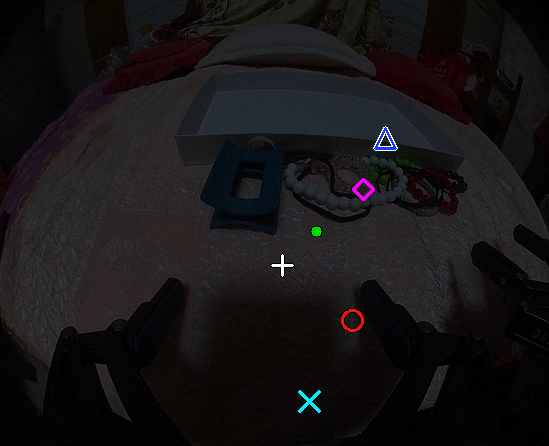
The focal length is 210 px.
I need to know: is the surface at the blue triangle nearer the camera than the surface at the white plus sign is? Nope.
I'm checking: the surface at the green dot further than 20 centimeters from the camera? Nope.
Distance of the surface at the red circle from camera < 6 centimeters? Nope.
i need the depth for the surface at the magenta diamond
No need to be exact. 16 centimeters.
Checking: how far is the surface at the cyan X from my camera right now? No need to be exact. 8 centimeters.
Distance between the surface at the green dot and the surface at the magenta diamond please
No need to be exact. 6 centimeters.
